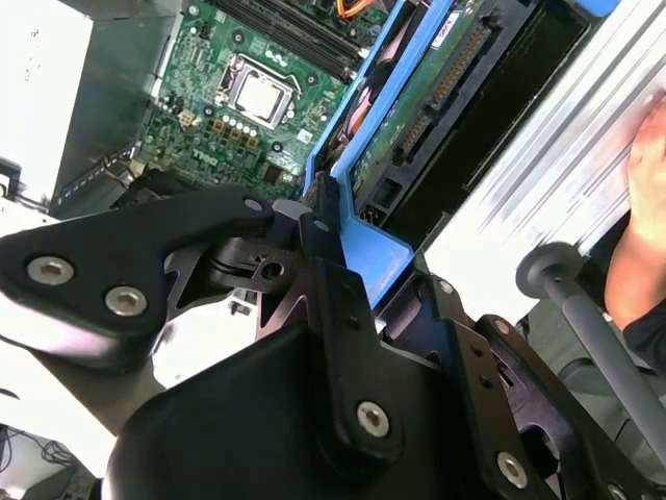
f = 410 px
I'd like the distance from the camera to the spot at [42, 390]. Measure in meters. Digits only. 0.064
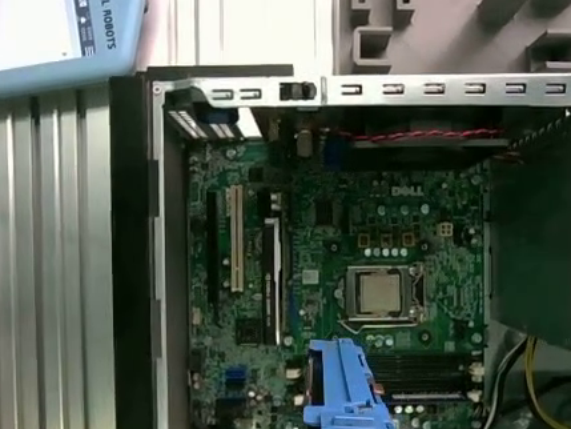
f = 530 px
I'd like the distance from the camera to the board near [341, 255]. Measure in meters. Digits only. 0.433
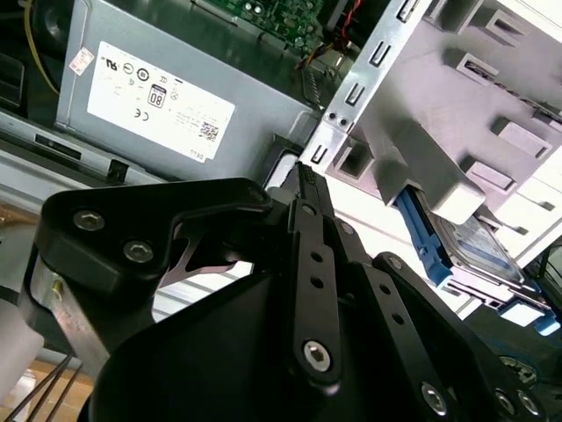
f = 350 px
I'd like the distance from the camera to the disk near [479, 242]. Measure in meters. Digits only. 0.311
